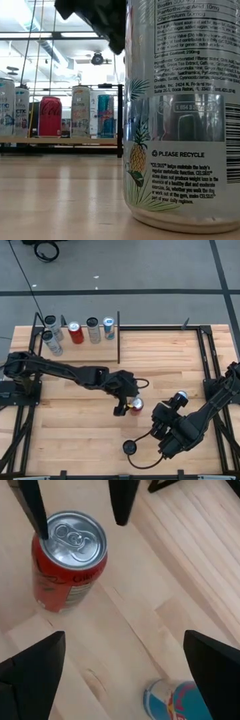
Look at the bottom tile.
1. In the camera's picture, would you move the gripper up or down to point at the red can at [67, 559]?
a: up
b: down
a
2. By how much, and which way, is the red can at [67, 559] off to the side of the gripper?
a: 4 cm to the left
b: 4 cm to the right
a
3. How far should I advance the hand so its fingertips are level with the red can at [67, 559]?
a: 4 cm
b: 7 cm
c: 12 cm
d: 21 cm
b
